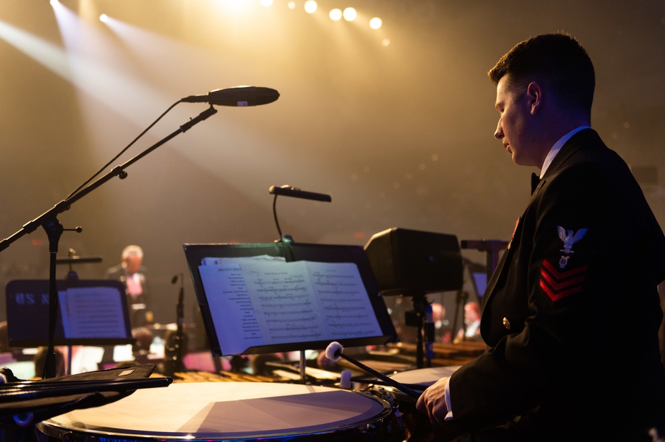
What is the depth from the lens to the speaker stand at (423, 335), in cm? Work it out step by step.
Edge pixels: (416, 294), (427, 366)
True span across the view ~ 38.3 cm
Span in the image = sqrt((427 - 416)**2 + (366 - 294)**2) = 73 px
Focal length ~ 570 px
Depth = focal length * true span / span in the image = 570 * 38.3 / 73 = 299.1 cm
